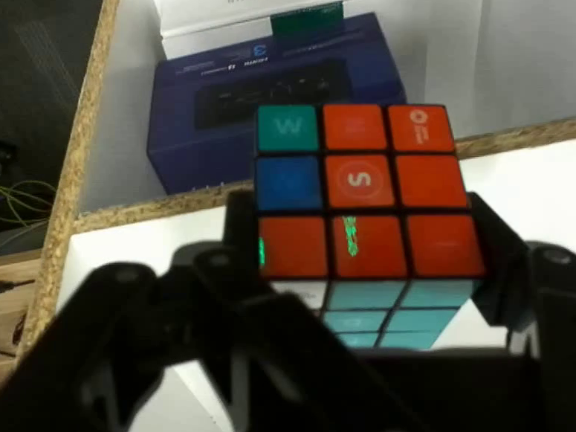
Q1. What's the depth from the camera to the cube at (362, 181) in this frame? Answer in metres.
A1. 0.152 m.

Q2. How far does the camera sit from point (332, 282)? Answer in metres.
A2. 0.138 m.

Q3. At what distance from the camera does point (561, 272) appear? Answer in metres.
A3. 0.121 m.

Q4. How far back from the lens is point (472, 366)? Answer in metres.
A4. 0.094 m.

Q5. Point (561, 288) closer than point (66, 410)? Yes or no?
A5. No.

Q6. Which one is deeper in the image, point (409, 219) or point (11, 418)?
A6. Point (409, 219).

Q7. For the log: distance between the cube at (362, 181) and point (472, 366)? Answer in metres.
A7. 0.069 m.

